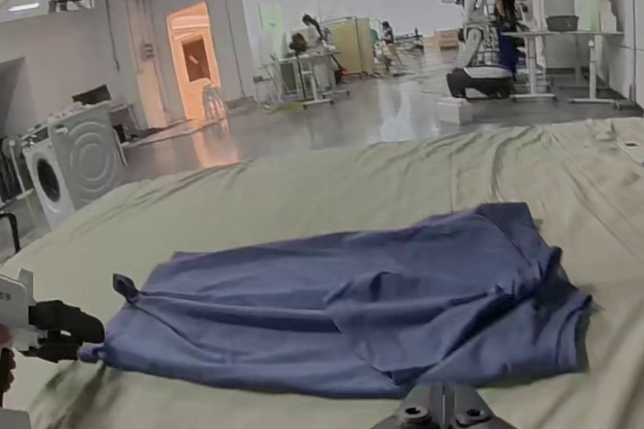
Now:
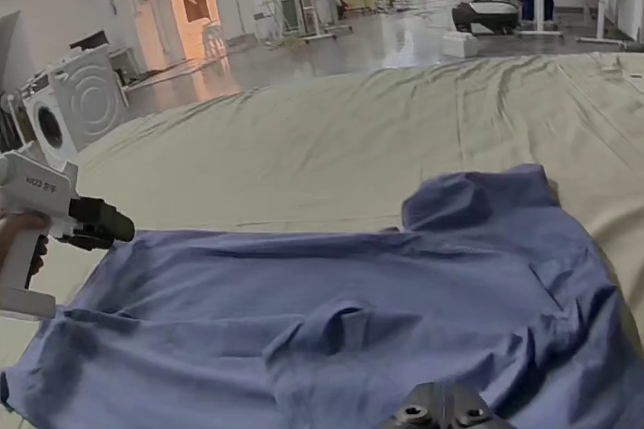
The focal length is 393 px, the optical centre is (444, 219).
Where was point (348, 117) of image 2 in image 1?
[340, 197]
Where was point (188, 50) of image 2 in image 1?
[188, 110]
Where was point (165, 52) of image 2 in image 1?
[165, 110]
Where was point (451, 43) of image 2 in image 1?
[446, 110]
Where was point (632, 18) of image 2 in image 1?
[623, 76]
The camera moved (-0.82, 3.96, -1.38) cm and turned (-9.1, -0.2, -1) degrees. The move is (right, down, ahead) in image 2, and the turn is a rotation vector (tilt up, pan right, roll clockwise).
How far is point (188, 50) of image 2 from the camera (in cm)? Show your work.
Same point in image 1: (188, 110)
Lens distortion: too large to triangulate
Estimated depth ≈ 600.9 cm
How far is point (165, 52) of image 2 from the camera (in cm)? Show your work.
Same point in image 1: (165, 110)
Lens distortion: too large to triangulate
Estimated depth ≈ 591.5 cm
